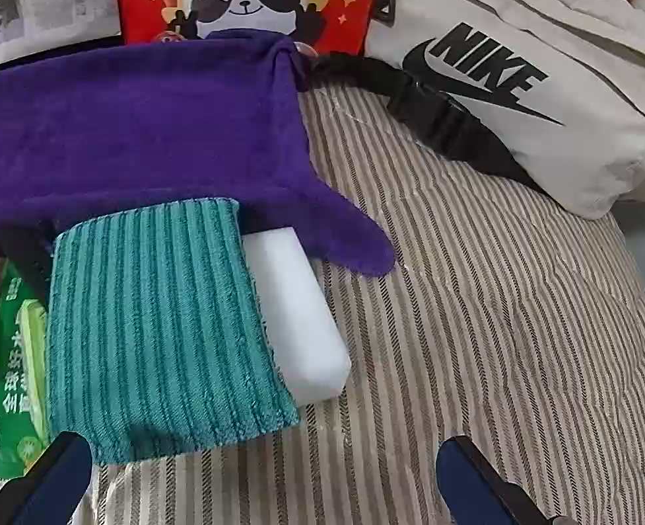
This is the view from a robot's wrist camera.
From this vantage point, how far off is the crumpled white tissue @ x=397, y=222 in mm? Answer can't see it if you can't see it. can't see it
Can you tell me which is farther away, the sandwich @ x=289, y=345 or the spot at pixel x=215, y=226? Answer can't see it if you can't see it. can't see it
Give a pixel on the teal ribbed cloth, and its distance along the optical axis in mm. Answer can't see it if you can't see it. x=157, y=326, 132 millimetres
